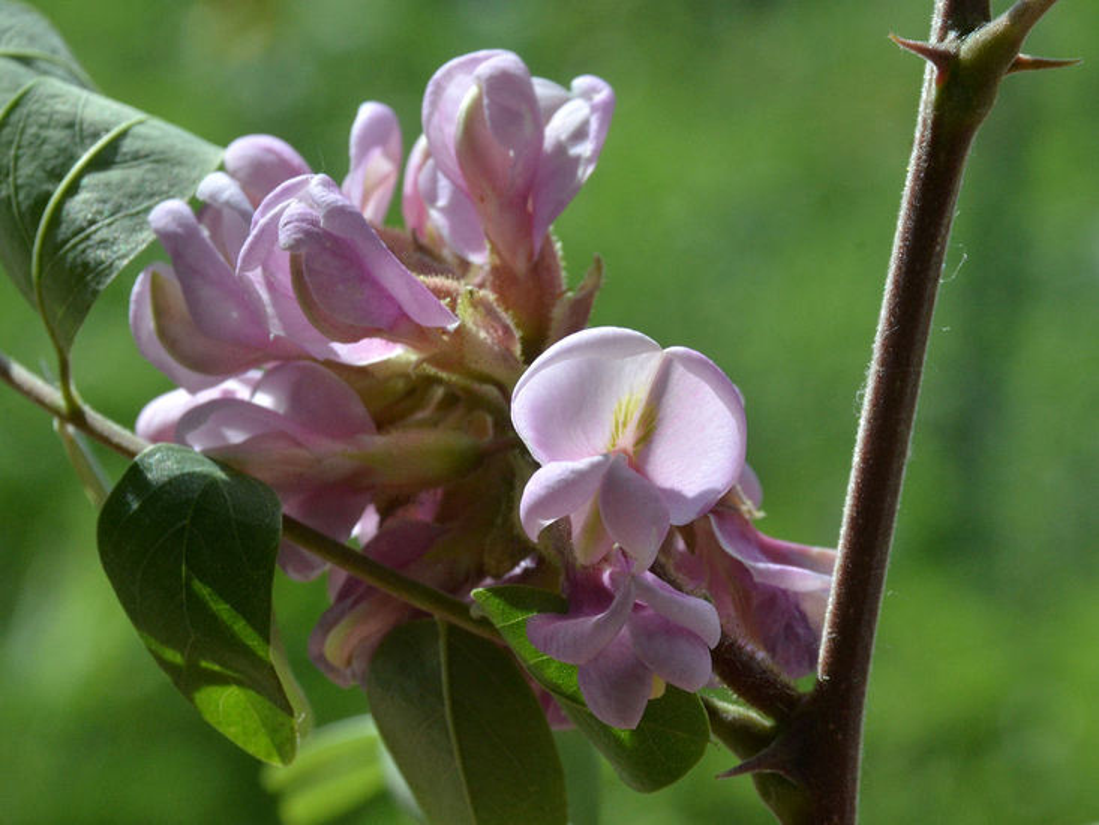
the pink flower at (625, 438)-the pink petal at (501, 153) closer to camera: The pink flower
distance from camera to the green leaflet at (204, 588): 0.207 metres
pixel (465, 210) or the thorn at (754, 765) in front: The thorn at (754, 765)
pixel (3, 77) depth estimate: 0.253 metres
straight-line distance the green leaflet at (204, 588) to the pink flower at (625, 438): 0.040 metres
the flower cluster at (467, 393) camera depth: 0.224 metres
